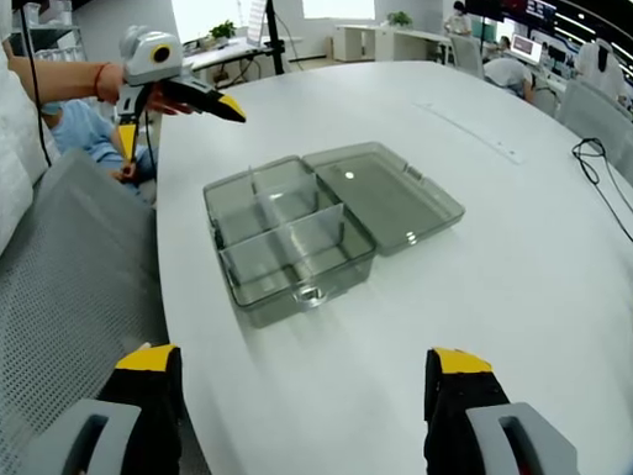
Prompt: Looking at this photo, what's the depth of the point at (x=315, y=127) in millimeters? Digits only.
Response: 440

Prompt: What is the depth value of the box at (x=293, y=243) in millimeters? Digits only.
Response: 229

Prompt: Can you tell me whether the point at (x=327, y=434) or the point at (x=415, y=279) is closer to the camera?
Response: point at (x=327, y=434)

